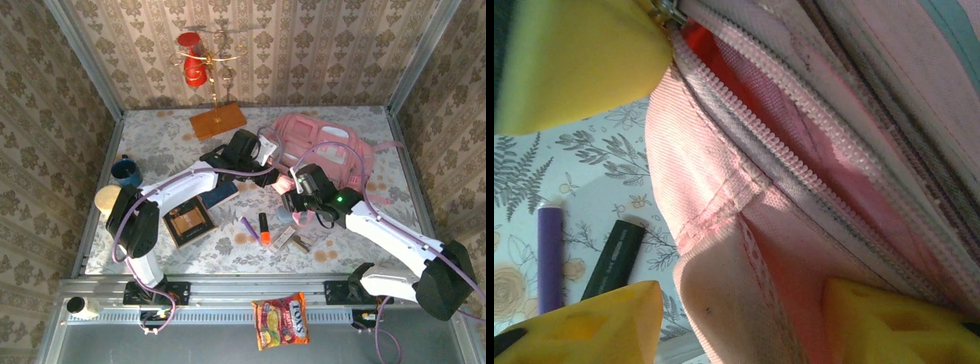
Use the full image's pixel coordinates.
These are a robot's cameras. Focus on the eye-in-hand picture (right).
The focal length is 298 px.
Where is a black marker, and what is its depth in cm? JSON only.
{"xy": [616, 258], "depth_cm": 21.3}
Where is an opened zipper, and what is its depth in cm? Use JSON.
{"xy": [795, 161], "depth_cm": 7.2}
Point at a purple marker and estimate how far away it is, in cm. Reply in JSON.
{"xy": [549, 258], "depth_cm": 21.8}
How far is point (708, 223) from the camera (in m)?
0.089
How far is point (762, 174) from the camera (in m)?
0.075
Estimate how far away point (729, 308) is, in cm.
8.7
